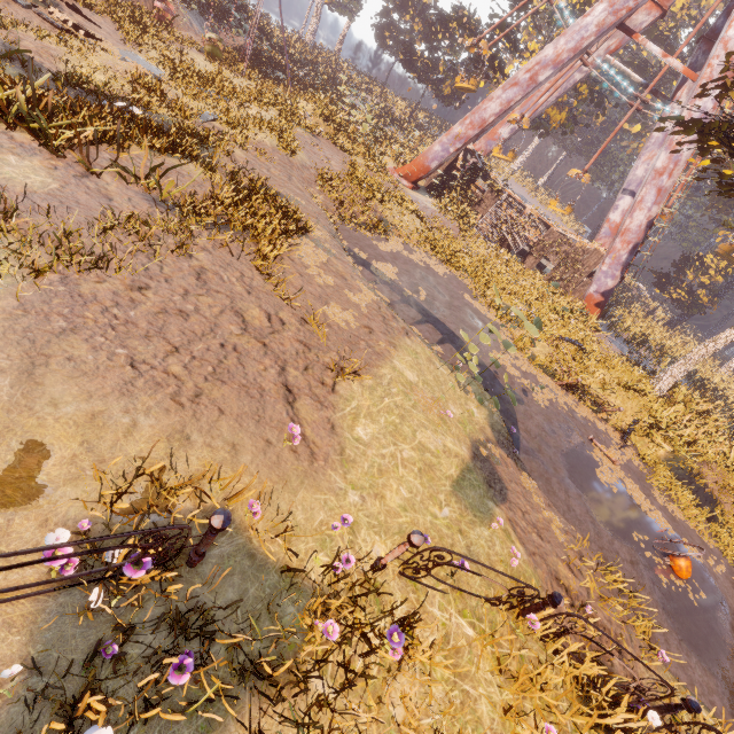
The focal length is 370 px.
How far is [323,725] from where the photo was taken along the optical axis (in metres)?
3.12

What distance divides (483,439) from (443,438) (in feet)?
5.67

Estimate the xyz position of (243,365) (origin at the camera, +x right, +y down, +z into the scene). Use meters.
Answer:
(-1.83, -0.03, 5.45)

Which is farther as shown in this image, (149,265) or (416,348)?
(416,348)

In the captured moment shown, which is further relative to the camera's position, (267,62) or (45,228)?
(267,62)

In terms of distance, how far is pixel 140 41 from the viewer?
14.9m

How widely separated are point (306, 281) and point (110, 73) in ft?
29.5

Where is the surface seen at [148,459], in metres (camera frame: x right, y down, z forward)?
(-2.30, 0.97, 3.86)

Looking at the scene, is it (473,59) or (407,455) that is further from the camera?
(473,59)

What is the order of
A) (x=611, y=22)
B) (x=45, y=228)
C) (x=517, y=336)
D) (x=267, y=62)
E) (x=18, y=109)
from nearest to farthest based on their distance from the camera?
(x=45, y=228)
(x=18, y=109)
(x=517, y=336)
(x=611, y=22)
(x=267, y=62)

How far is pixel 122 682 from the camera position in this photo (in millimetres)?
2689

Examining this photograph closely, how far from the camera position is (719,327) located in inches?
2522

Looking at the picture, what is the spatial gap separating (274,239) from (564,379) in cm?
1217

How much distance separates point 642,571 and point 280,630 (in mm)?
8791

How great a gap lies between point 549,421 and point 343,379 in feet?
26.0

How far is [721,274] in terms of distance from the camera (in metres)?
36.2

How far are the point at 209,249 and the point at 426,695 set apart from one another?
24.3ft

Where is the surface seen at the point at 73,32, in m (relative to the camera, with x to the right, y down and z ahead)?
(-9.39, -10.71, 11.76)

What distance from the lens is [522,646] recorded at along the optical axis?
409cm

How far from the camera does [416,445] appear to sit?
6250 mm

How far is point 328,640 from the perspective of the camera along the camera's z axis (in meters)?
3.50

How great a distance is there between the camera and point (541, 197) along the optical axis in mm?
63719

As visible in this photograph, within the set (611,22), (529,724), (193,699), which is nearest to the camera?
(193,699)
